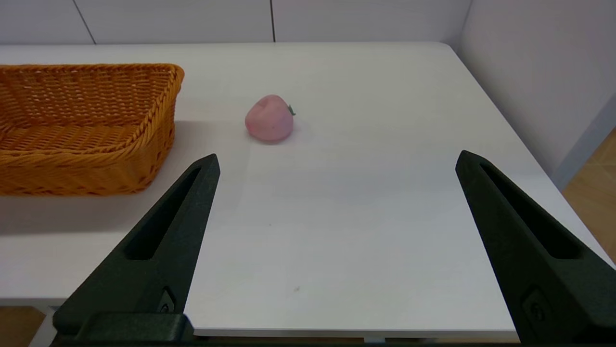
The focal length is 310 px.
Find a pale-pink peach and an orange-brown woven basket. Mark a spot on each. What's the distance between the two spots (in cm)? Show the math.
Pale-pink peach: pixel (269, 118), depth ≈ 40.6 cm
Orange-brown woven basket: pixel (82, 127), depth ≈ 44.7 cm
Offset across the image ≈ 27.7 cm
Depth offset = 44.7 - 40.6 = 4.1 cm
Total distance = sqrt(offset across the image^2 + depth offset^2) = sqrt(27.7^2 + 4.1^2) = 28.0 cm
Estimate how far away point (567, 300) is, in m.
0.068
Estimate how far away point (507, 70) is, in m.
0.504
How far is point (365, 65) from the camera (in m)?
0.590
